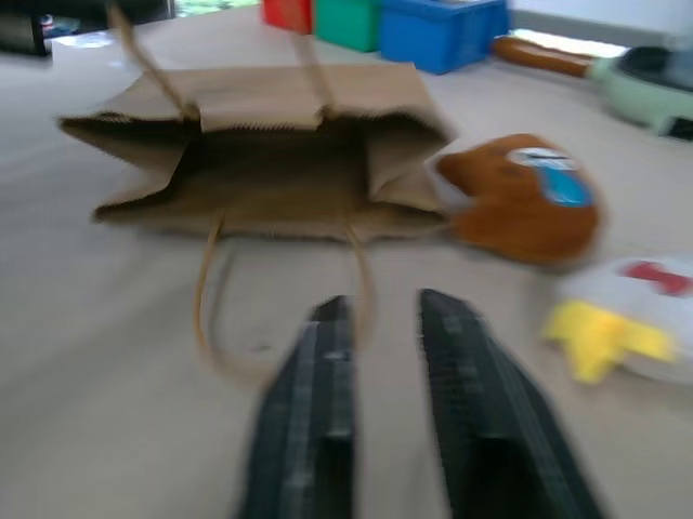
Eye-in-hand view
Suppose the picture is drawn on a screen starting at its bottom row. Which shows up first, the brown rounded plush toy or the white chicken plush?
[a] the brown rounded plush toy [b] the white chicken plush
b
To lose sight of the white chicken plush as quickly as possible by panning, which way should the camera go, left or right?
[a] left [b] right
a
